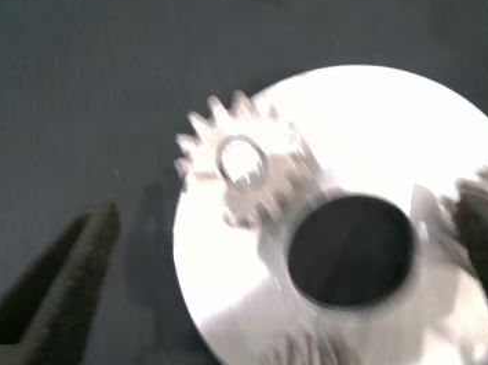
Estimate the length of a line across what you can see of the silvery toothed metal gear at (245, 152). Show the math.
True span: about 3.4 cm
Edges: (216, 188), (278, 114)
Apparent span = sqrt((278 - 216)^2 + (188 - 114)^2) = 97 px
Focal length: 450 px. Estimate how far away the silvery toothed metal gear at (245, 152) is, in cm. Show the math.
Distance from the camera = focal length * true span / apparent span = 450 * 3.4 / 97 = 15.8 cm
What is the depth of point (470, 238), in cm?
12.1
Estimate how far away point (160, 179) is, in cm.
18.0
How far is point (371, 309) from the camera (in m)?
0.179
